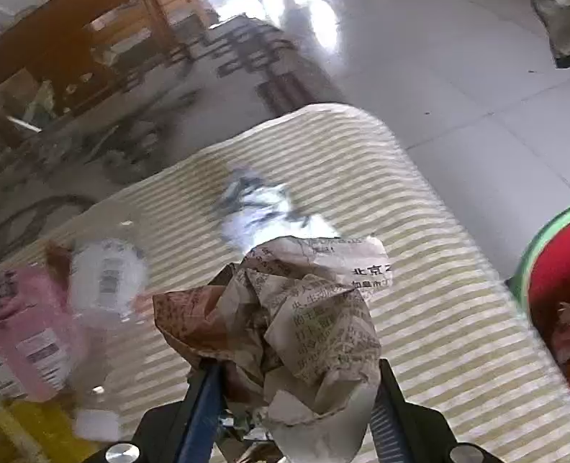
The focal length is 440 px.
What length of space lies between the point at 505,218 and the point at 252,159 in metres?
0.973

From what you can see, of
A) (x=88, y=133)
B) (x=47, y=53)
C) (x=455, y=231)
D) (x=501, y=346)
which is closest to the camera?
(x=501, y=346)

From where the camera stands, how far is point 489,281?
0.248 m

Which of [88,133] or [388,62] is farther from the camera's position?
[388,62]

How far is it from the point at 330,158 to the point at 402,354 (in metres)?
0.182

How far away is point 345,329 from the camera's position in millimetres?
106

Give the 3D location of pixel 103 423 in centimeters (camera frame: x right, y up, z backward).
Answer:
(-11.6, -12.0, -24.5)

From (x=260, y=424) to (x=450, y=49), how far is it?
1.989 m

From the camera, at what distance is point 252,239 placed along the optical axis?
264mm

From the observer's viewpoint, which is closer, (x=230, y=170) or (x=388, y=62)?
(x=230, y=170)

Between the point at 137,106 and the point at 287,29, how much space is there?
2.087 m

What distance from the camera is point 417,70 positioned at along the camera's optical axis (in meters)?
1.709

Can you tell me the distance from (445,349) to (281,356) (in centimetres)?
15.5

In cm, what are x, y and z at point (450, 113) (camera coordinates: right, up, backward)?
(58.9, 43.2, -147.4)

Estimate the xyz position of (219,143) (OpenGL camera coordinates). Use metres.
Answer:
(-0.065, 0.088, -0.431)

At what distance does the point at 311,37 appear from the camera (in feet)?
7.319

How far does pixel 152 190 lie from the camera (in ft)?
1.390

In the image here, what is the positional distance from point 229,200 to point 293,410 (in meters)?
0.196

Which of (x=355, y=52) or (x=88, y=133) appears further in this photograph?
(x=355, y=52)

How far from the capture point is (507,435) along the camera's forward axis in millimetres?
184

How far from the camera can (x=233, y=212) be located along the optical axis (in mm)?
268

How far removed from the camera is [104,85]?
727 millimetres

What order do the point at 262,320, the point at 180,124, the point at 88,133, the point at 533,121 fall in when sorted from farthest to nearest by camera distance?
the point at 533,121 > the point at 88,133 > the point at 180,124 > the point at 262,320
